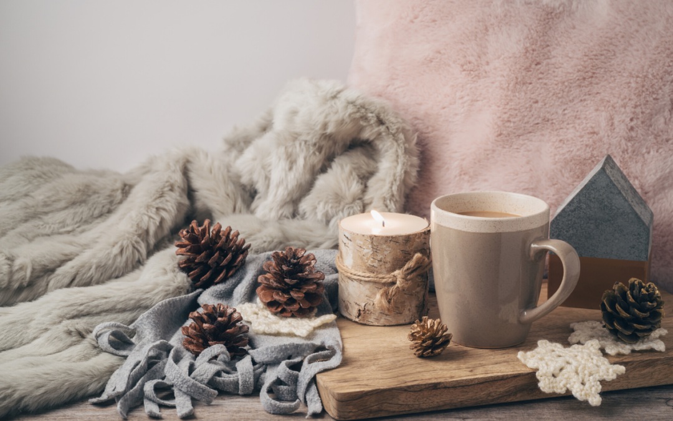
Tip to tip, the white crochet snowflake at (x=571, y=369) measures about 3.1 inches.
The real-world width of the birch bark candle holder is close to 3.1 inches.
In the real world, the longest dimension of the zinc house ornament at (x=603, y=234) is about 5.2 inches.
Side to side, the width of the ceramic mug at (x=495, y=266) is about 4.7 inches.
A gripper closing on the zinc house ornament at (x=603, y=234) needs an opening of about 3.6 inches.
